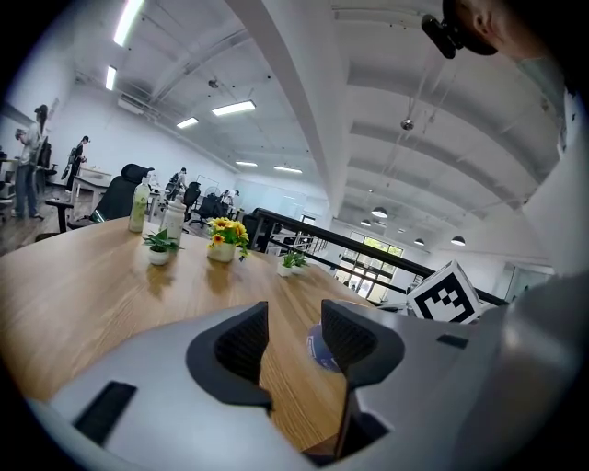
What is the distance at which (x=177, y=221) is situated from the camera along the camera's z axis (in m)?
0.413

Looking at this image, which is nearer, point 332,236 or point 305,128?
point 332,236

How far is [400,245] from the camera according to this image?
5.330 meters

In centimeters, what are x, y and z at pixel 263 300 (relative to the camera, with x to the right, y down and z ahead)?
(-8.8, 18.4, 36.8)

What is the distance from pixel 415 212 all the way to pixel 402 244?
149.0 centimetres

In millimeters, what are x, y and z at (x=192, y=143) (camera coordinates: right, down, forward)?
(-3730, -3403, 3865)

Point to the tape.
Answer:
(317, 349)

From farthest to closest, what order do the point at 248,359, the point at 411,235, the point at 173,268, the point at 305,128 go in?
the point at 411,235, the point at 305,128, the point at 173,268, the point at 248,359

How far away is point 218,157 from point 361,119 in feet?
17.380

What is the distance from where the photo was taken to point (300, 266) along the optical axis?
26.74 inches

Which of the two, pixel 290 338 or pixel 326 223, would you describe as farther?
pixel 326 223

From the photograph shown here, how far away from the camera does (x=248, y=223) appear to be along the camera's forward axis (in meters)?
1.531

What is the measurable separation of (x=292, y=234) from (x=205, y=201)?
2930 millimetres

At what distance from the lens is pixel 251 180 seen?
5.698 meters

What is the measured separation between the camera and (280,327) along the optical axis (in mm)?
282

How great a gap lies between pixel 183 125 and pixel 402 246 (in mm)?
9390

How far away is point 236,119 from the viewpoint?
3.236m

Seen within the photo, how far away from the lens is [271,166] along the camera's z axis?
18.102ft
